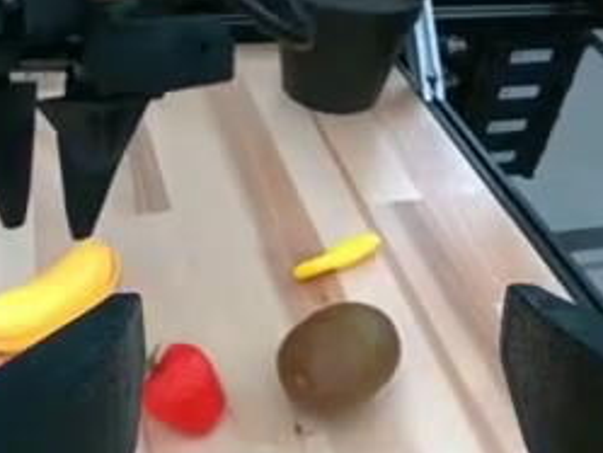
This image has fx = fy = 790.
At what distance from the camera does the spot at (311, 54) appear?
It's about 60.2 cm away.
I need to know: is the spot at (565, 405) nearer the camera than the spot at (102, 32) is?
yes
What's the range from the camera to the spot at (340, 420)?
Approximately 41.6 cm.
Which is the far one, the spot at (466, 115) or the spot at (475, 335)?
Probably the spot at (466, 115).
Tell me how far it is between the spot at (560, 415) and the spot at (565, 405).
Roughly 0.2 cm.
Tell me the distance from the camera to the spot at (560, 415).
Somewhere near 9.3 cm.
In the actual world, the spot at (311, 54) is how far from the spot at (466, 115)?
roughly 29.7 cm
